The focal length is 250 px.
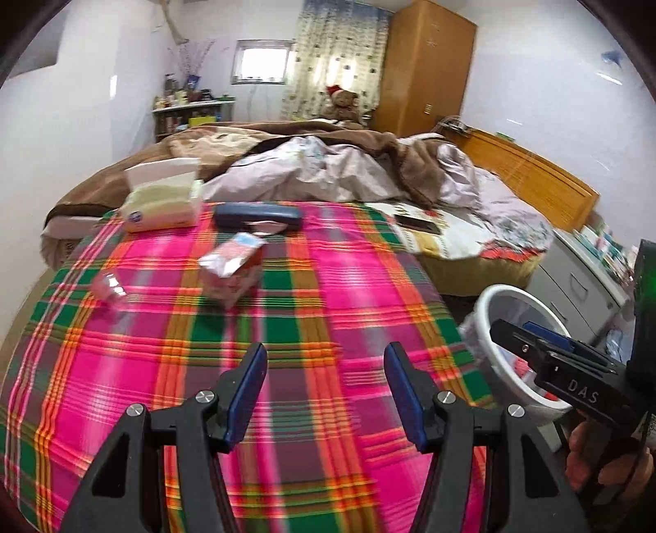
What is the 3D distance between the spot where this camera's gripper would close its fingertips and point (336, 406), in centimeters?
9.1

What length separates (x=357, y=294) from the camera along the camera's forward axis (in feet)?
0.984

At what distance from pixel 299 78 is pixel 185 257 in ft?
8.154

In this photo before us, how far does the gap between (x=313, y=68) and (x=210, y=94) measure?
1.005 metres

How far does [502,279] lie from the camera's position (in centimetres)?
75.3

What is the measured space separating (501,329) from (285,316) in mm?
201

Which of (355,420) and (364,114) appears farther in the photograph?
(364,114)

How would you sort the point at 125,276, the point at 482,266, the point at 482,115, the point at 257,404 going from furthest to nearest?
the point at 482,115, the point at 482,266, the point at 125,276, the point at 257,404

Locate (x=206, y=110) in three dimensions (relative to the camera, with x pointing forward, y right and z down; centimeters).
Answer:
(175.9, -109.9, -161.4)

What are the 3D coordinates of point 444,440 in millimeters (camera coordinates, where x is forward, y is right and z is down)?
(58, 35, 46)

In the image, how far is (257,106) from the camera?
2034 mm

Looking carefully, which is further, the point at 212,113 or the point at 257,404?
the point at 212,113

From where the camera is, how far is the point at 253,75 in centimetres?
182.8

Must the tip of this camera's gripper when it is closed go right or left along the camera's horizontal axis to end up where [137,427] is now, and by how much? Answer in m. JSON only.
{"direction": "left", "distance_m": 0.058}

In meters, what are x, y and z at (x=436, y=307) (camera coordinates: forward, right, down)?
(0.302, 0.144, 0.030)

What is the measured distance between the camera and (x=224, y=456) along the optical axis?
144mm

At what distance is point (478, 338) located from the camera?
11.04 inches

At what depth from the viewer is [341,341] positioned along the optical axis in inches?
9.60

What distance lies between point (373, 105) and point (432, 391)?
2.718 metres

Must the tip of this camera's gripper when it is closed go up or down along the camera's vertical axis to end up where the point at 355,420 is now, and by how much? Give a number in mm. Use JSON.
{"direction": "down", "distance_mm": 76}

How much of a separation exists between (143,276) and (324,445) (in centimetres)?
28.5

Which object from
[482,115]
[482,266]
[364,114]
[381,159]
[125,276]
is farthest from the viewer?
[364,114]

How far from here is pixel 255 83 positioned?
1.867 m

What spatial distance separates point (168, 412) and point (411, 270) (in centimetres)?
34.4

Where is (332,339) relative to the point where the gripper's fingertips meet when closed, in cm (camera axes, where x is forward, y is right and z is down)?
(11.4, 0.8, 2.0)

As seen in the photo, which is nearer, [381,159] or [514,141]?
[381,159]

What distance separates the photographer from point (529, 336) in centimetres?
12.5
